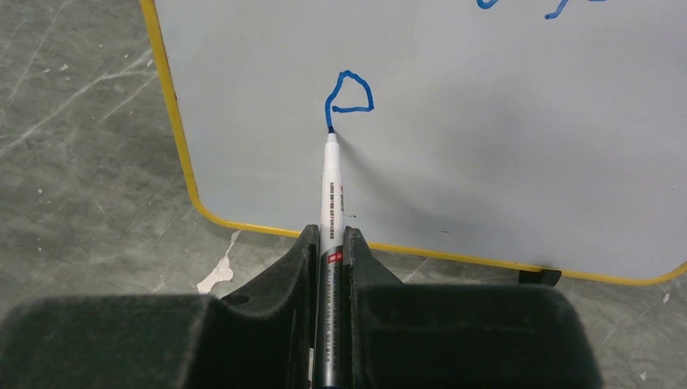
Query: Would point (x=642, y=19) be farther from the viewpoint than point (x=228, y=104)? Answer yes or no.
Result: No
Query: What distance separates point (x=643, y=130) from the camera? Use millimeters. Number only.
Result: 176
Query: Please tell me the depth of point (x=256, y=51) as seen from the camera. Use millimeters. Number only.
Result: 165
